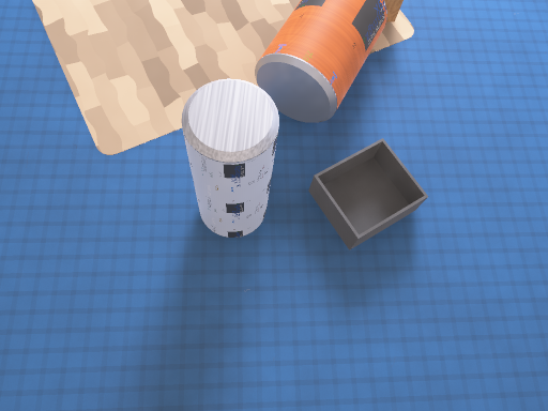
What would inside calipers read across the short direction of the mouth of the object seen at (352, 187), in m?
0.055 m
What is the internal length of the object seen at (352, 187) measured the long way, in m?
0.063 m
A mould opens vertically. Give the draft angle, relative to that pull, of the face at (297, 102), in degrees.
0°
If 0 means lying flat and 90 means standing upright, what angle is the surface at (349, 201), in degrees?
0°
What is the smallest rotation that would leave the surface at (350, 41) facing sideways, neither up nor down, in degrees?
51°
